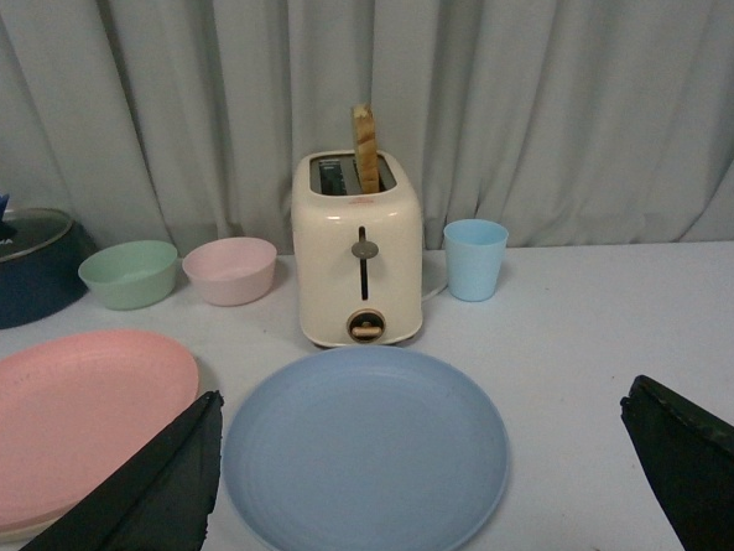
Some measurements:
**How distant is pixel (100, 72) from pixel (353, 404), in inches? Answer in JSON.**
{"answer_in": 18.7}

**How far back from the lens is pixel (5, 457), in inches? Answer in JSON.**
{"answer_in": 16.0}

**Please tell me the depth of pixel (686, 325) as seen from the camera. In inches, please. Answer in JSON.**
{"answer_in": 22.5}

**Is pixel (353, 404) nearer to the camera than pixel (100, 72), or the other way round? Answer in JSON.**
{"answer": "pixel (353, 404)"}

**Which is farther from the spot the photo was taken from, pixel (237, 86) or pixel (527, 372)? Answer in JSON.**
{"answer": "pixel (237, 86)"}

